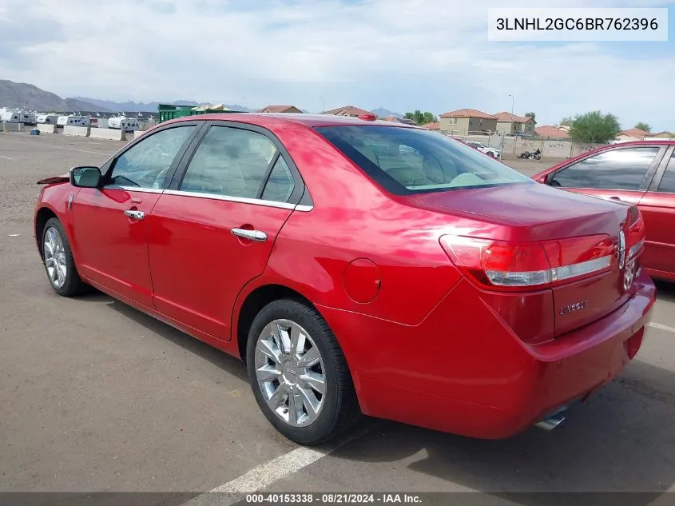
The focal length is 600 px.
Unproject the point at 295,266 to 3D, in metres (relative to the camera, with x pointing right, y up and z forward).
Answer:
(-0.20, -0.07, 2.90)

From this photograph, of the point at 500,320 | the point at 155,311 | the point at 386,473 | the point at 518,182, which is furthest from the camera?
the point at 155,311

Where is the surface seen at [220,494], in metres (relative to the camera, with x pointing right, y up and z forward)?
(-0.53, -1.08, 2.67)

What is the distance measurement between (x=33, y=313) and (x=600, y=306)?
170 inches

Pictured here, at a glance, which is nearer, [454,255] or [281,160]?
[454,255]

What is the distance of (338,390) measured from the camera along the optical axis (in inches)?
110

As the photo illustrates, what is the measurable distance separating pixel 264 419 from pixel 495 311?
1602 mm

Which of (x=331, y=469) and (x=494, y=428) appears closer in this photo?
(x=494, y=428)

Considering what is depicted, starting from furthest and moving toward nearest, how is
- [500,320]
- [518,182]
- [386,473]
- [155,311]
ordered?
[155,311]
[518,182]
[386,473]
[500,320]

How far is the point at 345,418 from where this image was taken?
2.87 meters

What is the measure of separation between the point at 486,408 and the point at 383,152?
4.81 ft

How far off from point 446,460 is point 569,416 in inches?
36.7

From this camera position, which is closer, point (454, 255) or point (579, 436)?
point (454, 255)

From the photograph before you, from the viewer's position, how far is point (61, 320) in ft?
15.7

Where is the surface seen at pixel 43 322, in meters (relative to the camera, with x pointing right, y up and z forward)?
(-2.33, -0.55, 4.73)

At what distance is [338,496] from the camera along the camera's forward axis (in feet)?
8.75

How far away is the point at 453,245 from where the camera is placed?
2424 mm

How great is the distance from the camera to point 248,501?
2631 millimetres

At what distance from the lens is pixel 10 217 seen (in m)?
9.38

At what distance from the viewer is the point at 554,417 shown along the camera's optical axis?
8.48 feet

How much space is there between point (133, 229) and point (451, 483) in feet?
8.60

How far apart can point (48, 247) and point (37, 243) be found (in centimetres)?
26

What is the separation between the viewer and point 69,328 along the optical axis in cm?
462
